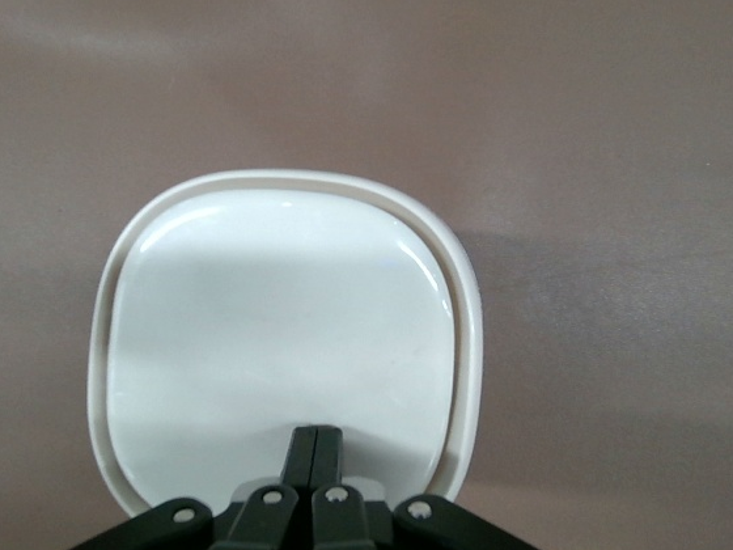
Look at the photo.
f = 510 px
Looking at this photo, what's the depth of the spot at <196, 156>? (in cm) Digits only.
31
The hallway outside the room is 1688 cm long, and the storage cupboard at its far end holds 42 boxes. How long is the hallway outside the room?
1688 cm
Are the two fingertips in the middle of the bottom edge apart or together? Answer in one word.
Together
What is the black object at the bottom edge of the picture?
A robot gripper
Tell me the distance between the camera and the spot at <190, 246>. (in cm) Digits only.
17
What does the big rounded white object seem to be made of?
It seems to be made of smooth, glossy plastic.
